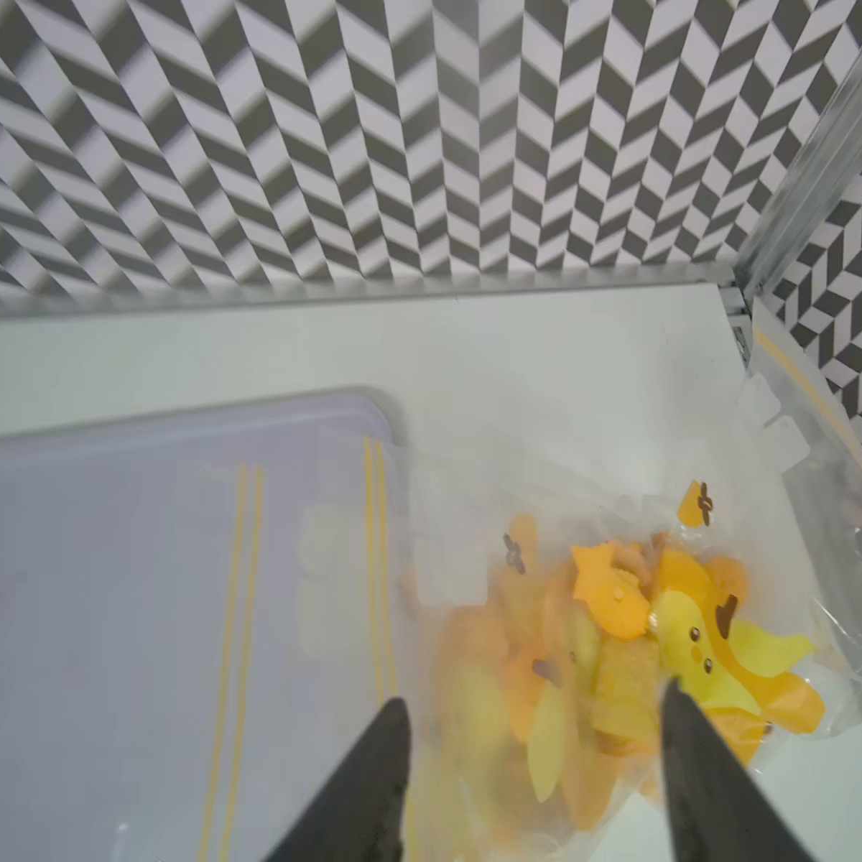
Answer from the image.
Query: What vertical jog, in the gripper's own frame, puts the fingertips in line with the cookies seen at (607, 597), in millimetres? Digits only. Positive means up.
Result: -120
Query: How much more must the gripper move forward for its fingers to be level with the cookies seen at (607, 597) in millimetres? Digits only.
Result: 161
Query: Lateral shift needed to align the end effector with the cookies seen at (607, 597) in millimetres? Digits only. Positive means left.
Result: -61
